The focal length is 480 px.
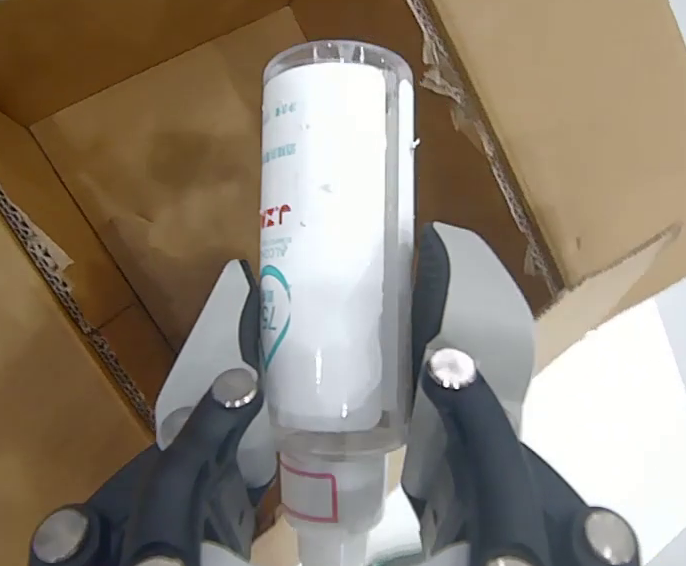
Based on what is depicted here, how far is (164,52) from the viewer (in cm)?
33.9

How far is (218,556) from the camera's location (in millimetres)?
65

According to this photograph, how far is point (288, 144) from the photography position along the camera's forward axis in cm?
10.4

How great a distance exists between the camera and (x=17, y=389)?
0.643 feet

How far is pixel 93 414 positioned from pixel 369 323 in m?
0.160

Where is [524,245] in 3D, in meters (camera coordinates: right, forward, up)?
(0.112, 0.299, 0.020)

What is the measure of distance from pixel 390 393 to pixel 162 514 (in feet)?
0.170

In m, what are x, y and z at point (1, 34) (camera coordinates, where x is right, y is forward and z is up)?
(-0.165, 0.221, 0.117)

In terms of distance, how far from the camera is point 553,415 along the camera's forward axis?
1.645 ft

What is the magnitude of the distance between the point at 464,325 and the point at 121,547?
0.217 ft

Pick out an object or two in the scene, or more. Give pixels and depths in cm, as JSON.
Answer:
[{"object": "white bottle", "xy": [332, 166], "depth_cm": 10.1}]

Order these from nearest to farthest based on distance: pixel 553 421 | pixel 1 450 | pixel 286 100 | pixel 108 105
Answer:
pixel 286 100 → pixel 1 450 → pixel 108 105 → pixel 553 421

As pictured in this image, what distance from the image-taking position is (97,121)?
1.130 ft

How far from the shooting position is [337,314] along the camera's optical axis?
102 mm

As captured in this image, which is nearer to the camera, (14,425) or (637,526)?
(14,425)

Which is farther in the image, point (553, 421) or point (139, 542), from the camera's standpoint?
point (553, 421)

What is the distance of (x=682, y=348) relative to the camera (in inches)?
54.98

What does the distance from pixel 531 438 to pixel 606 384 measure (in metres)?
0.107
